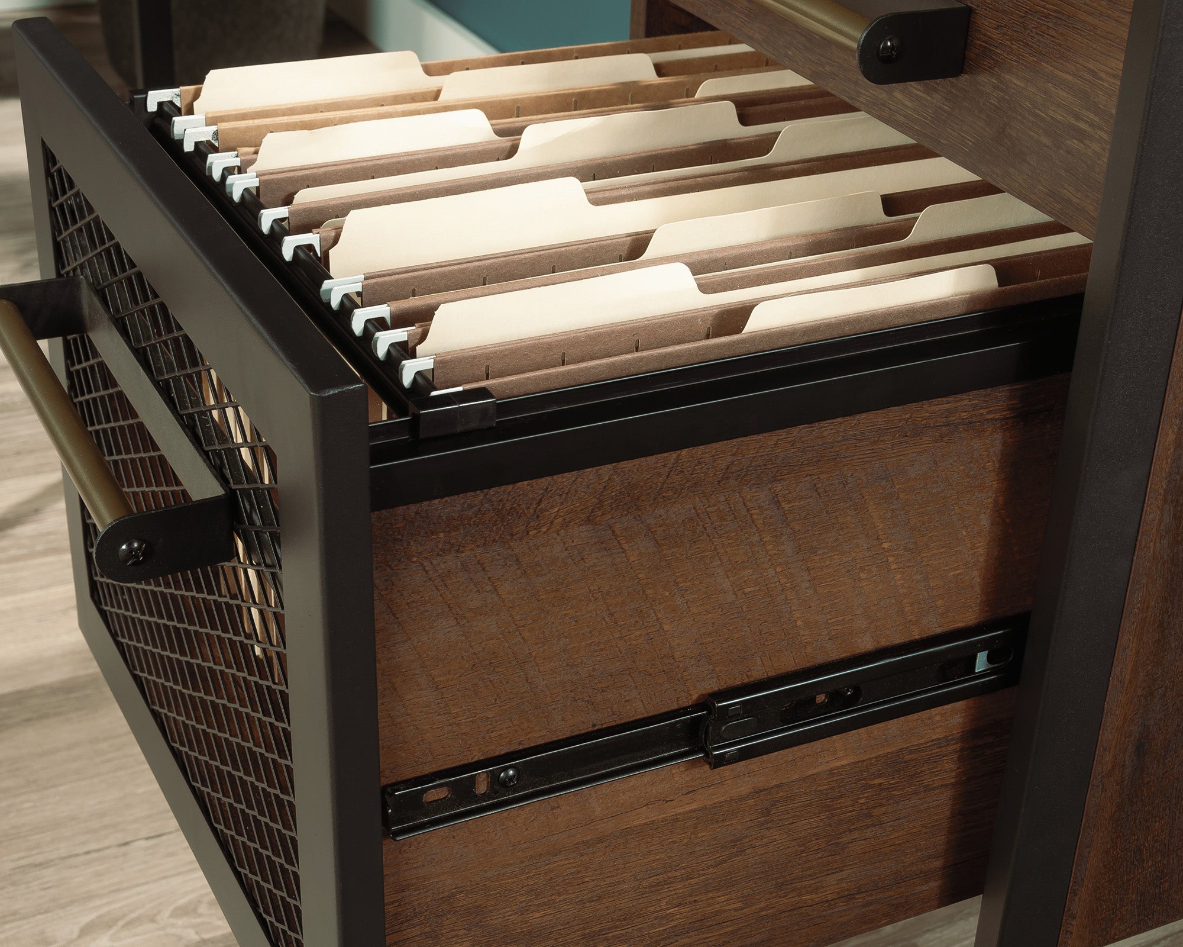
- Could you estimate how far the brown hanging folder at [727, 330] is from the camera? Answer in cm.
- about 84.5 centimeters
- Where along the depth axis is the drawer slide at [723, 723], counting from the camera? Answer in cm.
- about 86.8 centimeters
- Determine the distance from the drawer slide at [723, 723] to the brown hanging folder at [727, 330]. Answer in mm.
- about 158 millimeters
